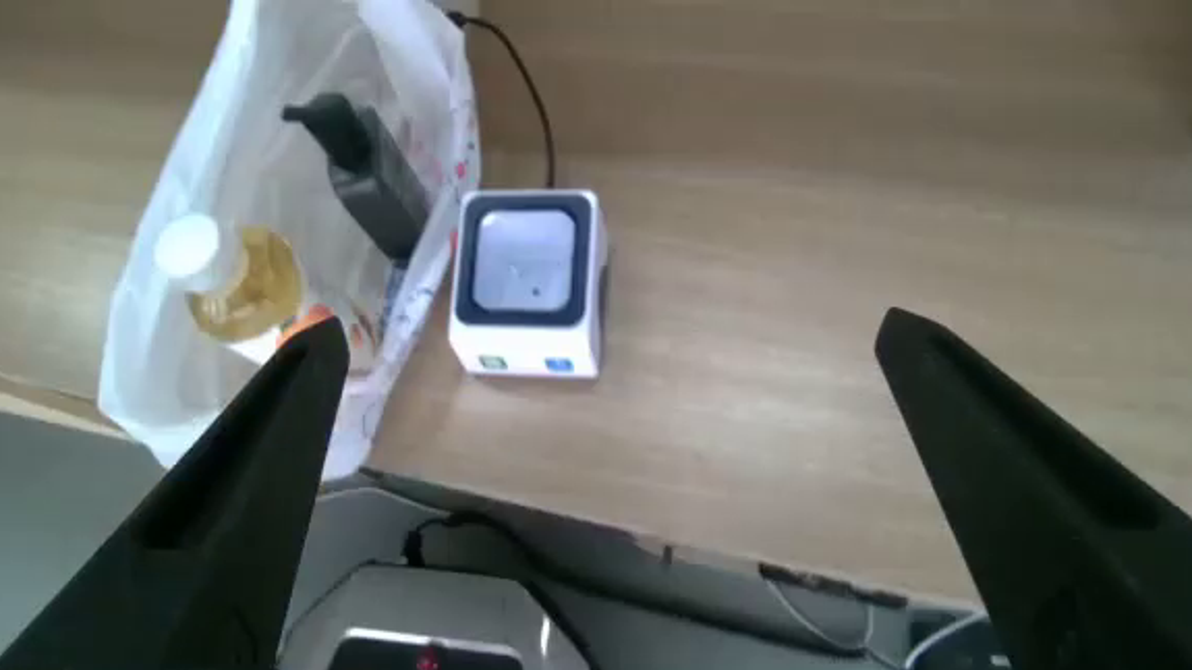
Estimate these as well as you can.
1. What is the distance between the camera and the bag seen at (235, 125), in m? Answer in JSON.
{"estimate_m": 0.425}
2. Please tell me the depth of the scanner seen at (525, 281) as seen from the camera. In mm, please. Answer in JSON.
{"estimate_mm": 436}
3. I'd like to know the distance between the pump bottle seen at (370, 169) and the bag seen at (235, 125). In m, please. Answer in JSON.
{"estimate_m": 0.086}
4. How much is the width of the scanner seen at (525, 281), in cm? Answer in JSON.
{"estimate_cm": 9.7}
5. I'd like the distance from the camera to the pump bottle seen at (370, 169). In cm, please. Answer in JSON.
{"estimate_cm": 43.8}
